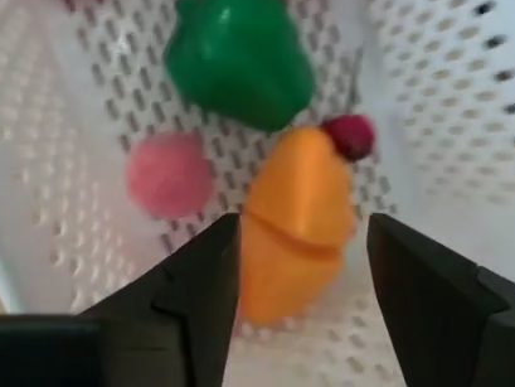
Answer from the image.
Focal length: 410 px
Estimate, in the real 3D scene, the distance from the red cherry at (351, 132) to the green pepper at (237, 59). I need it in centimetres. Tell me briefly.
approx 6.0 cm
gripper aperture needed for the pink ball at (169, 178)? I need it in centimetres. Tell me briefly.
Approximately 3.0 cm.
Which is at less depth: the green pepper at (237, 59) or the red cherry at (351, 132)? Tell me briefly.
The green pepper is closest.
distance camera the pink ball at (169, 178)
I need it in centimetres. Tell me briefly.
Its depth is about 14.8 cm.
